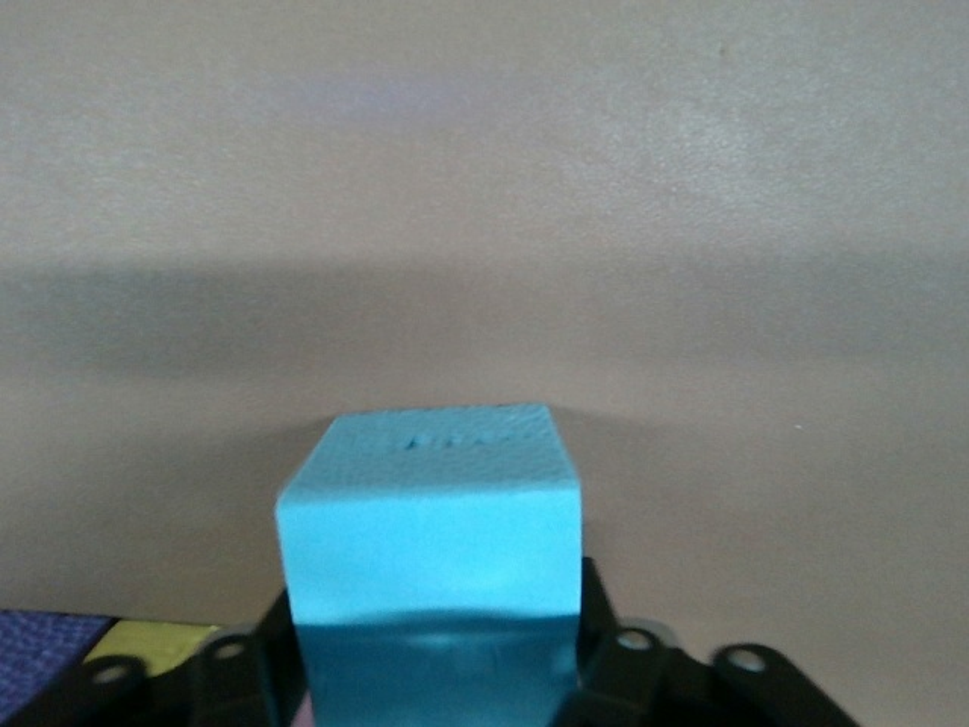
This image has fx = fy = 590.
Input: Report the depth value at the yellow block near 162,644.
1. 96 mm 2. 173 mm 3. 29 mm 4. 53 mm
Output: 2.
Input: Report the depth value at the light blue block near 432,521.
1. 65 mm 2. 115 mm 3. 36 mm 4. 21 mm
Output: 2.
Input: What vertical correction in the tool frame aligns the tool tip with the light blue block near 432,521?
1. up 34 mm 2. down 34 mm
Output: 1.
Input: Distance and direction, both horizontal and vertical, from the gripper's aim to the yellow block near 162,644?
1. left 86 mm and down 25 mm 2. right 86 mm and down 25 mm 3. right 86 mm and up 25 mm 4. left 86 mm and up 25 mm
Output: 1.
